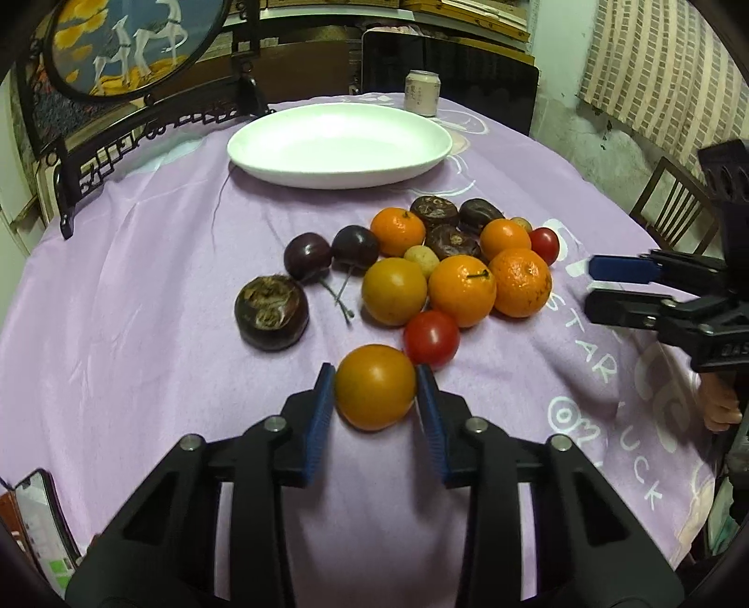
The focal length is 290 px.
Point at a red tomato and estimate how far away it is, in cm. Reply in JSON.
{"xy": [431, 338], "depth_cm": 13.2}
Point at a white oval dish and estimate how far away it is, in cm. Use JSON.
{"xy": [340, 143], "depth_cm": 32.4}
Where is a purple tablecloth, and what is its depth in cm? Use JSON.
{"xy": [155, 290], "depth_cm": 16.3}
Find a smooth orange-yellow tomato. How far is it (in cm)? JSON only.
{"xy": [376, 386], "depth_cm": 10.8}
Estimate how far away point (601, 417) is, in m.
0.125
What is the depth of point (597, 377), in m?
0.144
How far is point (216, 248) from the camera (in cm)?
19.3
